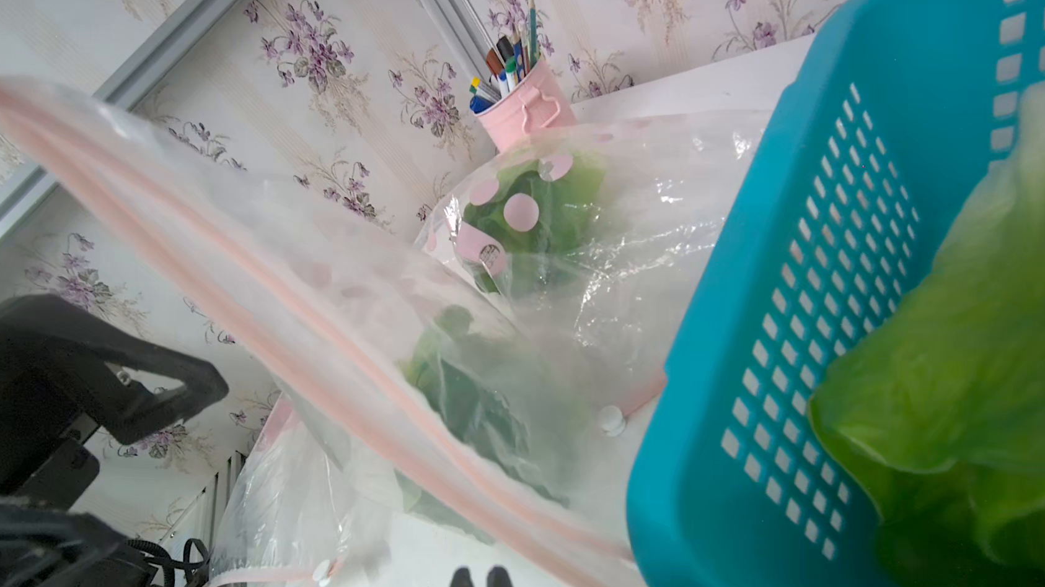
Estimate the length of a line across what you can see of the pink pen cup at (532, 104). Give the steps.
Real span ≈ 8.6 cm
Endpoints: (485, 128), (561, 90)
Apparent span = √((561 - 485)² + (128 - 90)²) = 85 px
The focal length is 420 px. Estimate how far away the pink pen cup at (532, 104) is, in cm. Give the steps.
Depth = focal length · real span / apparent span = 420 · 8.6 / 85 = 42.5 cm
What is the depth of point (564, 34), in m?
0.58
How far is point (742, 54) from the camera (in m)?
0.45
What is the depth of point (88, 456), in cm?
17.7
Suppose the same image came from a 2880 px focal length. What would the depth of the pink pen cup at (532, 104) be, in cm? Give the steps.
Depth = focal length · real span / apparent span = 2880 · 8.6 / 85 = 291.4 cm
